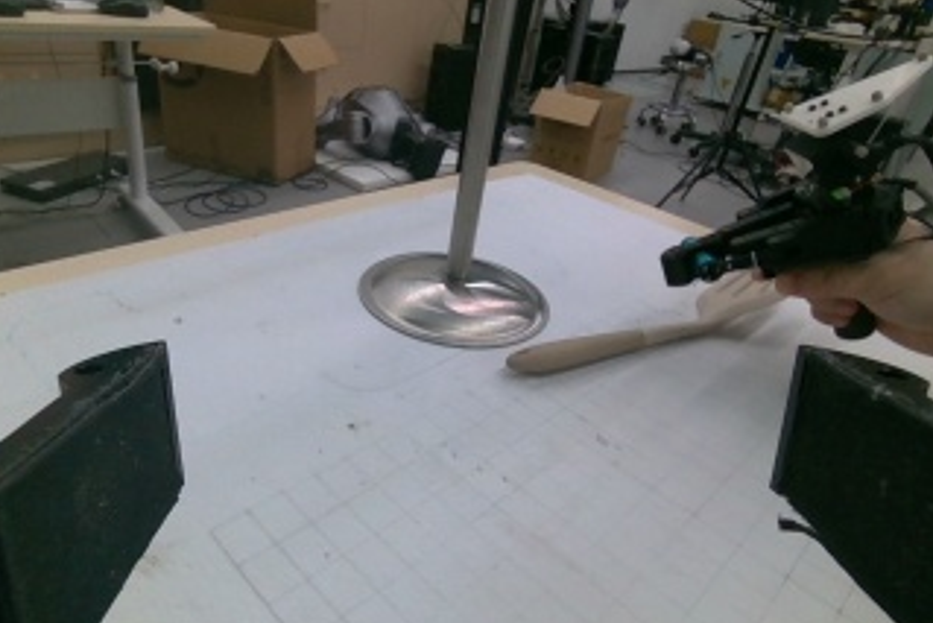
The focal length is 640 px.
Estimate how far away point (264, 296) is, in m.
0.470
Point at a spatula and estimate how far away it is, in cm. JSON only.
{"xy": [738, 296], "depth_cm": 50.0}
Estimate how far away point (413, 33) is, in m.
3.241
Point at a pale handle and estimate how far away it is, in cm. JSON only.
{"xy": [551, 358], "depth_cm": 42.3}
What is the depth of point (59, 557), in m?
0.061
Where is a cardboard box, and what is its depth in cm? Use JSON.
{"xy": [238, 95], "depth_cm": 227.9}
